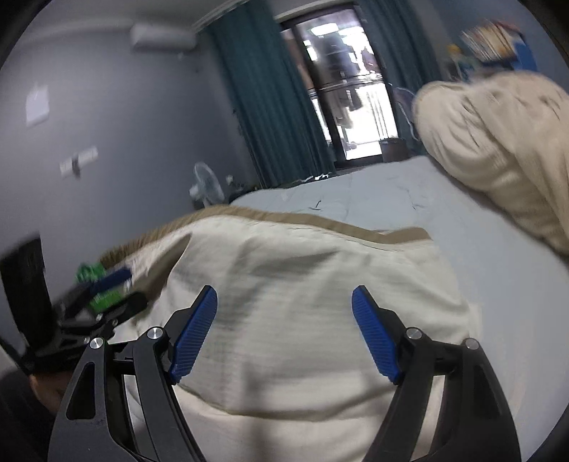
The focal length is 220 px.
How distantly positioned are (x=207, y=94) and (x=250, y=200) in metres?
1.995

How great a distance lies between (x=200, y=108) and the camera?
6.712 ft

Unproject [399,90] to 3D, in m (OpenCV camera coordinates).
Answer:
(0.738, -0.913, 1.063)

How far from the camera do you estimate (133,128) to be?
1.352m

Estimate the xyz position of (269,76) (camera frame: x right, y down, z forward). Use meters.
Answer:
(-0.170, -1.683, 1.971)

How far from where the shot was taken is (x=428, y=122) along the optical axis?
0.654m

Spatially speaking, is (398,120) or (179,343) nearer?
(179,343)

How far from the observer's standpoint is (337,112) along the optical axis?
2278mm

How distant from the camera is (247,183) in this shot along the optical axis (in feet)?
9.008

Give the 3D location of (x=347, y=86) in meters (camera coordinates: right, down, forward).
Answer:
(0.723, -1.662, 2.066)

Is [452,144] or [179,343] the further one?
[452,144]

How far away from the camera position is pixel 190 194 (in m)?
1.849

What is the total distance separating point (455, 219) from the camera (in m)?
0.439

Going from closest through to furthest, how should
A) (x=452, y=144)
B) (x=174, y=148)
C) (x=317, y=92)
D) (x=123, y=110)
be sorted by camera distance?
(x=452, y=144), (x=123, y=110), (x=174, y=148), (x=317, y=92)

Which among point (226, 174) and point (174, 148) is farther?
point (226, 174)

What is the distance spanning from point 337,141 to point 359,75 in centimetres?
88.3

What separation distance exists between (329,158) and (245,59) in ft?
5.044

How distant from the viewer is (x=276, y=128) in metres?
2.303

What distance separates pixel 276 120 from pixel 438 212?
218.0cm

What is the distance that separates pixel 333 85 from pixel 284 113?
0.690 meters

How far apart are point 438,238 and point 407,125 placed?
1.884 meters

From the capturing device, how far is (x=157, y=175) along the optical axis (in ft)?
5.266

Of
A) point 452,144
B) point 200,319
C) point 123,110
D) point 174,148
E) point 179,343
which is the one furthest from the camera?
point 174,148
